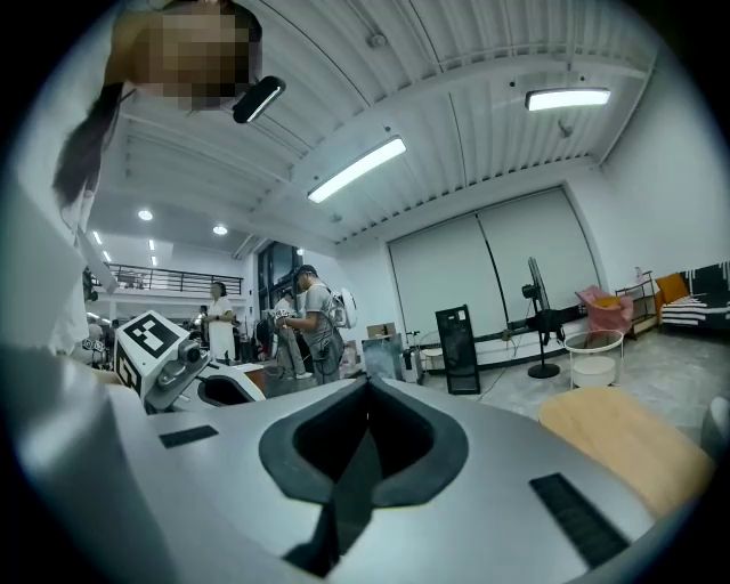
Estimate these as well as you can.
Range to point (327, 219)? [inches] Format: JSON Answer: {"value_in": 114.3}
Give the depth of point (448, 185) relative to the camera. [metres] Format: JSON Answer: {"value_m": 2.420}
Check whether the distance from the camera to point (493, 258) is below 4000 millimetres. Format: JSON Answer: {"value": true}
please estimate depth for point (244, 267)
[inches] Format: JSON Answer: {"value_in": 270.9}
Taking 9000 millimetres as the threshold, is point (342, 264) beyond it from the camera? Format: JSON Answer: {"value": false}
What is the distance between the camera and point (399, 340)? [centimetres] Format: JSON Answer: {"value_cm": 288.9}
